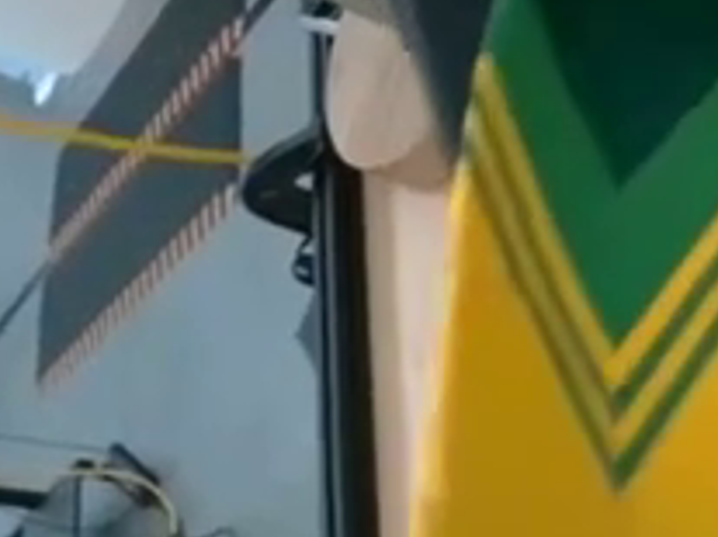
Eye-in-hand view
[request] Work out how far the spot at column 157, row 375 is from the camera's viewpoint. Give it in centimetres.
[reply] ~305.9 centimetres.
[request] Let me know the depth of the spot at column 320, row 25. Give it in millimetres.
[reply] ~623 millimetres.
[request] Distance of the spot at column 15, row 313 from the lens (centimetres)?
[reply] ~428.9 centimetres.
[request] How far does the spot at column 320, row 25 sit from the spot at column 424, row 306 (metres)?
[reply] ~0.186 metres.
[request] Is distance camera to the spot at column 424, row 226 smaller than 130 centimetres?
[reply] Yes.
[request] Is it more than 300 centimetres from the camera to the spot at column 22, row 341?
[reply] Yes.
